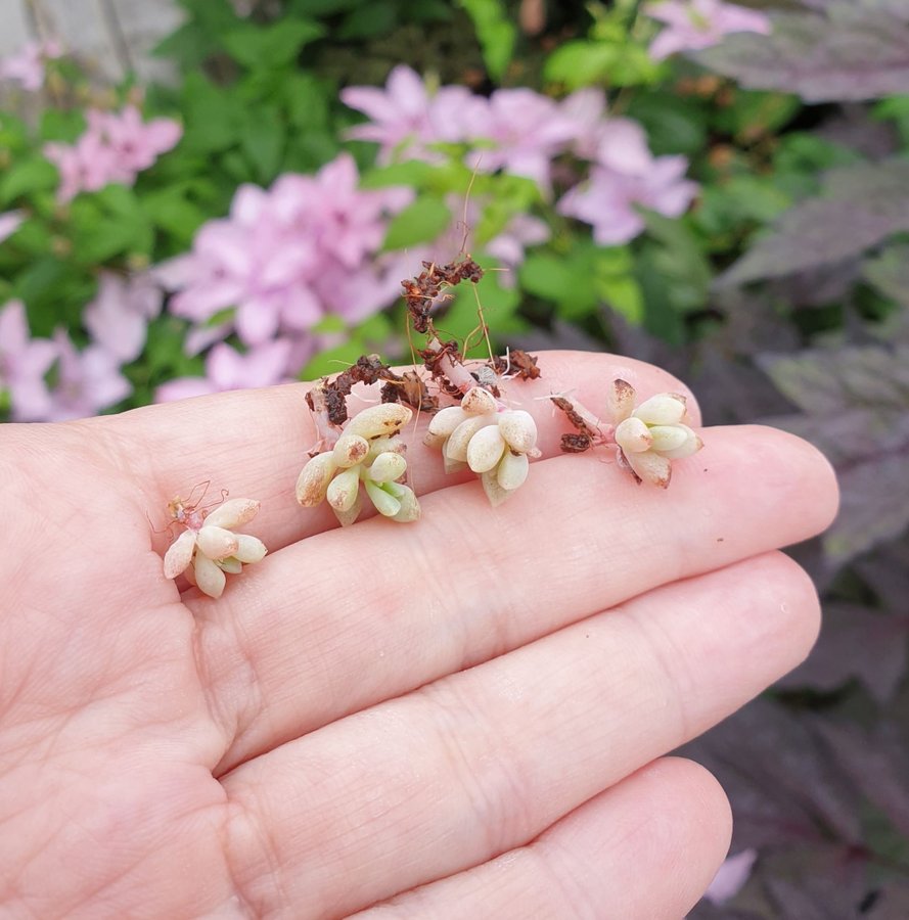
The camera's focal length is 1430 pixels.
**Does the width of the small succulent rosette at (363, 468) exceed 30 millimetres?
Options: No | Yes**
No

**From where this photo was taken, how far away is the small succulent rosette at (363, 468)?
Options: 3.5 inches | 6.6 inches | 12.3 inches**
6.6 inches

